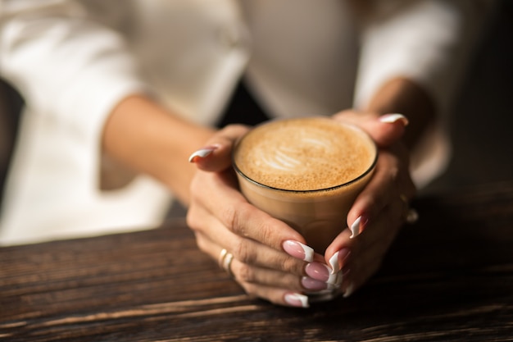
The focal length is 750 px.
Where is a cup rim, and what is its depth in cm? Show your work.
Position in the image: (310, 190)
Edges: (233, 162), (377, 156)
Size in the image = sqrt((377 - 233)^2 + (162 - 156)^2) = 144 px
Real size ≈ 8.8 cm
Distance from the camera = focal length * real size / size in the image = 750 * 8.8 / 144 = 45.8 cm
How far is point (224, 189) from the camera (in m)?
0.477
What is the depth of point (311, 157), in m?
0.475
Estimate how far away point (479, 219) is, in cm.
54.1
